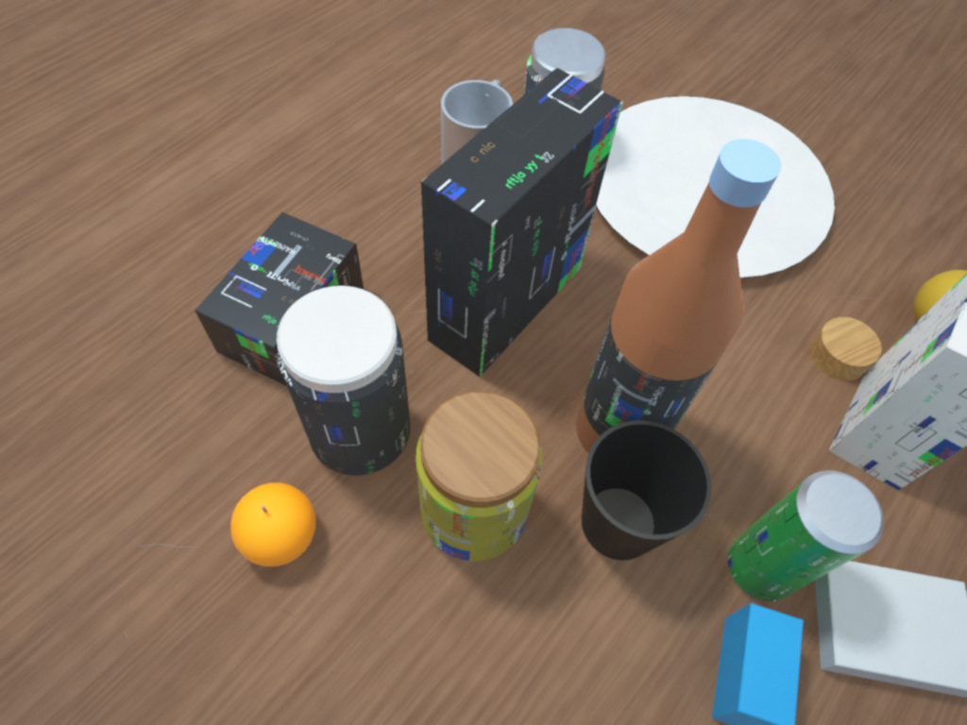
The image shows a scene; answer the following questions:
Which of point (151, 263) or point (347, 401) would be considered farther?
point (151, 263)

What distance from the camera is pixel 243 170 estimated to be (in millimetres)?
737

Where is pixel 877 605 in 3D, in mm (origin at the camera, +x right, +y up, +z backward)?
(286, -176, -512)

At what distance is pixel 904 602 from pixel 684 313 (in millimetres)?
297

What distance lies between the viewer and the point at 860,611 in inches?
20.06

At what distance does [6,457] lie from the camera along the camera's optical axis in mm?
564

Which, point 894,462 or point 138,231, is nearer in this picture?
point 894,462

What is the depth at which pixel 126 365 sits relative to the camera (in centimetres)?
61.2

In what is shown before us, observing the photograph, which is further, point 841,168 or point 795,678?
point 841,168

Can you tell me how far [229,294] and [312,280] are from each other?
66 mm

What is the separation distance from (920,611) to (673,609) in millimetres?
175

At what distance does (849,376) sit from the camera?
2.067 feet

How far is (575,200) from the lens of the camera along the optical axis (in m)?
0.56

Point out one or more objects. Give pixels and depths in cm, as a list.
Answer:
- jar (347, 378): 44.3 cm
- plate (679, 168): 76.2 cm

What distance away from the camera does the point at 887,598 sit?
1.691 feet

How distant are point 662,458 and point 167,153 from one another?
593 millimetres

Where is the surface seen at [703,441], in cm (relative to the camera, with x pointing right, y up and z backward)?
(18.6, -6.7, -60.0)

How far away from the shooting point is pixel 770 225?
0.72 meters
